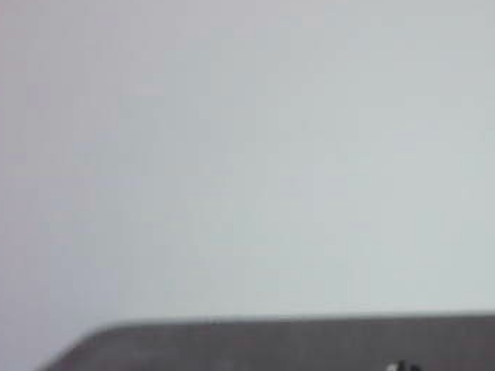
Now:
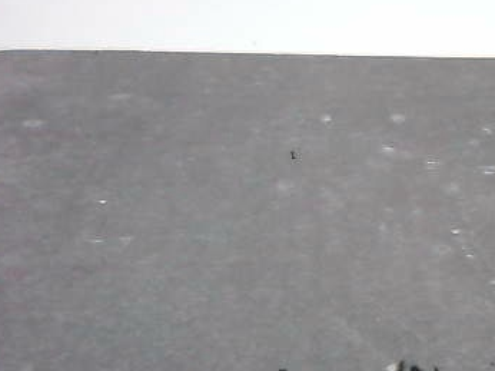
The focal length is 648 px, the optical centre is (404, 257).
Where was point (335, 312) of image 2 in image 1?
out of view
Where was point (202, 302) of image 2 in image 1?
out of view
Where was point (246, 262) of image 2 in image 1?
out of view
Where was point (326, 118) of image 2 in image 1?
out of view
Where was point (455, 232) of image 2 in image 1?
out of view
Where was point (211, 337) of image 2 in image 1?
out of view
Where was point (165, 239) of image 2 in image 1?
out of view
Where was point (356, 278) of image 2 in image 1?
out of view
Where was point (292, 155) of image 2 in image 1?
out of view
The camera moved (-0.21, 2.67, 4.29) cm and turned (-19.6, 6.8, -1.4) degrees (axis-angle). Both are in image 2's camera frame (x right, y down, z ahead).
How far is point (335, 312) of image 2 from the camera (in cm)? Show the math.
Same point in image 1: out of view, so can't triangulate
Depth by eye: about 34.3 cm
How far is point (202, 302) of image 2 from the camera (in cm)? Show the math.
Same point in image 1: out of view, so can't triangulate
Depth by eye: about 34.4 cm
